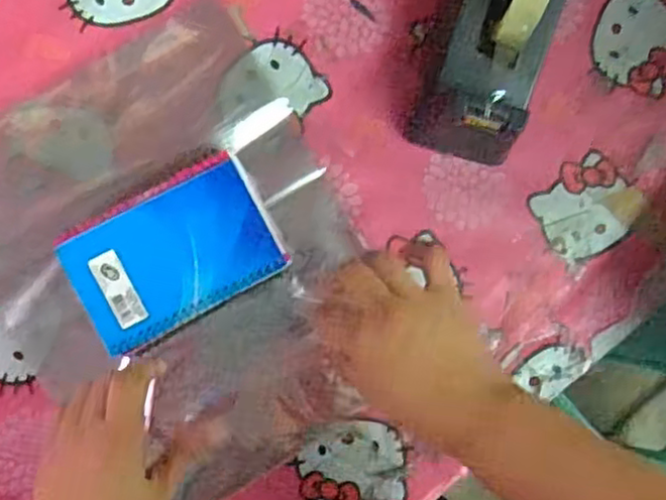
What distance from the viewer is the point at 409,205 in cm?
54.1

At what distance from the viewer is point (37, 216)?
51.9cm

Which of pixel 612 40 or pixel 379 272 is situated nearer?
pixel 379 272

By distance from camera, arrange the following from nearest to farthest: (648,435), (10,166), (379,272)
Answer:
(379,272) → (10,166) → (648,435)

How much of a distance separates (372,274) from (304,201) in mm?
121

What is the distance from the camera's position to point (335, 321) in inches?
17.37

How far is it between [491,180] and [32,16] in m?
0.367

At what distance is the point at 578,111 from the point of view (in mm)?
552

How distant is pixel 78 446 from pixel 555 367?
1.131 ft

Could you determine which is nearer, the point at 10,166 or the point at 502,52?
the point at 502,52

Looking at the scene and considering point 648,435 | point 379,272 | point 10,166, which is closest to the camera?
point 379,272

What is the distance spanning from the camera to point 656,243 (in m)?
0.551

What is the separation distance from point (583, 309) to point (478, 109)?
19.1 centimetres

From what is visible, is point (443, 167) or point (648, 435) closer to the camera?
point (443, 167)

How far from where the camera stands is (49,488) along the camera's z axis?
418 mm

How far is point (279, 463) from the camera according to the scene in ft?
1.739

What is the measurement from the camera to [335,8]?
54.6 centimetres

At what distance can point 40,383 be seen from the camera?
515 millimetres

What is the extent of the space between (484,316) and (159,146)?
0.910 ft

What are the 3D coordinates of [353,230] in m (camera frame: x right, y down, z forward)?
(0.016, -0.015, 0.534)

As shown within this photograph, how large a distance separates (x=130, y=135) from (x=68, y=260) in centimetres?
11.3

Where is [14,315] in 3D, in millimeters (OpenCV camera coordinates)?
(-233, 48, 520)

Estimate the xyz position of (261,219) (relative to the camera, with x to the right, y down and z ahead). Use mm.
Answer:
(-48, -21, 475)
